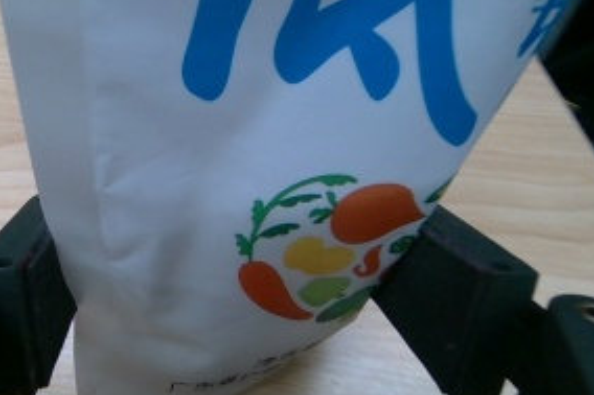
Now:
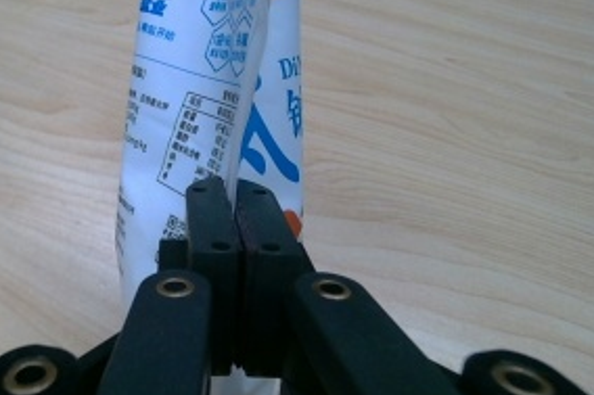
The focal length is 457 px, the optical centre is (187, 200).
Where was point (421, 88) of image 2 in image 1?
hidden
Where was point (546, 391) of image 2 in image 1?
on the gripper
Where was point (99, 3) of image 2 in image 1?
out of view
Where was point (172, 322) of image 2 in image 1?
on the gripper
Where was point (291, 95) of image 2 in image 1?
moved
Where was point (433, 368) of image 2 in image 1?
on the gripper
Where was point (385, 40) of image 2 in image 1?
out of view
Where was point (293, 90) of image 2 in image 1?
moved
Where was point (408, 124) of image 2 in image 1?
hidden
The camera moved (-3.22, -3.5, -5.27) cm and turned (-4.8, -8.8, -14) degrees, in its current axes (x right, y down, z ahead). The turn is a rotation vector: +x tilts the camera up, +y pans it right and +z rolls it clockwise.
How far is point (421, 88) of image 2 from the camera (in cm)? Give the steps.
Same point in image 1: hidden, so can't triangulate
Depth ≈ 29.3 cm
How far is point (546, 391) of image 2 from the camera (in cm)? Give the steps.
Same point in image 1: it moves with the camera, so can't triangulate
Depth ≈ 5.4 cm
